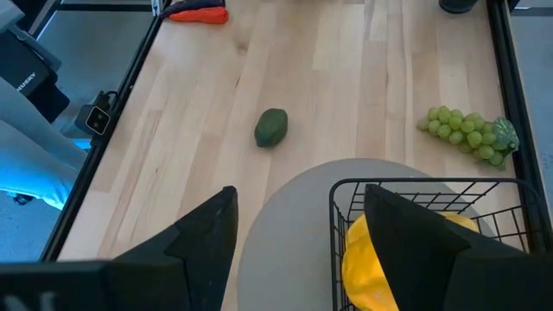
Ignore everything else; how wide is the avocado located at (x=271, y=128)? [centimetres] Approx. 5.4 centimetres.
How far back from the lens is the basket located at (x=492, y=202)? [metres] Approx. 0.412 metres.
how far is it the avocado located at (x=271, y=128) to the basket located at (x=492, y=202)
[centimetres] Approx. 35.4 centimetres.
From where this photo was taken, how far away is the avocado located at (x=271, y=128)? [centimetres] Approx. 46.9 centimetres.
